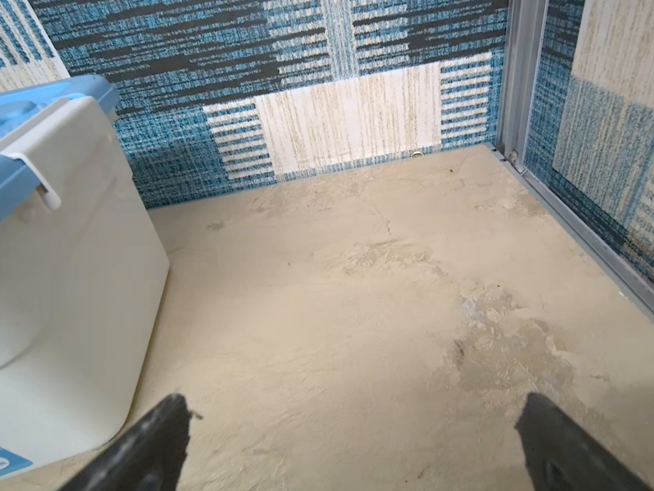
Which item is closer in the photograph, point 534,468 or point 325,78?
point 534,468

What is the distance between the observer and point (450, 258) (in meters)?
0.320

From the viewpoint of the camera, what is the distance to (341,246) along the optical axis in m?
0.364

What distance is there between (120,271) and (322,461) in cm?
19.6

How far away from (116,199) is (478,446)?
308 millimetres

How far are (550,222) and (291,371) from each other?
28.0 cm

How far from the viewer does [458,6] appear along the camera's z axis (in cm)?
39.7

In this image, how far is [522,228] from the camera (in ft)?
1.080

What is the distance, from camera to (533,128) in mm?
444

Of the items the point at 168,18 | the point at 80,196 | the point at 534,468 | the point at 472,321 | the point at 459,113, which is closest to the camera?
the point at 534,468

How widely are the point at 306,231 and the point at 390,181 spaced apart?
0.425 feet

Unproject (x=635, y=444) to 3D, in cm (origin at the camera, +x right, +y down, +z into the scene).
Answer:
(17.7, 10.6, 19.0)

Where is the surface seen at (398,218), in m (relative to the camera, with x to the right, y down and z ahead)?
(0.080, -0.028, 0.378)

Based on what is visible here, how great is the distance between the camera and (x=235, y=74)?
1.452 feet

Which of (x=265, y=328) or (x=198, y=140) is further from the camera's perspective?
(x=198, y=140)

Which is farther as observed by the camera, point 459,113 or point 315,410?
point 459,113

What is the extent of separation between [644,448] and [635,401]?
0.026 meters

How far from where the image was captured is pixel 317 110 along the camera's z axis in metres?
0.471

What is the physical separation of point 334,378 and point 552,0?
1.449 ft

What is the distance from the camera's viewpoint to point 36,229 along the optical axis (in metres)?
0.199

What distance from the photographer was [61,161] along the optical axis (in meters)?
0.206

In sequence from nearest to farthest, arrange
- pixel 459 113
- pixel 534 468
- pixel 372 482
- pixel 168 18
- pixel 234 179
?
pixel 534 468, pixel 372 482, pixel 168 18, pixel 459 113, pixel 234 179

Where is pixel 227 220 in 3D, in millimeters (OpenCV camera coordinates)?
(-122, -31, 441)
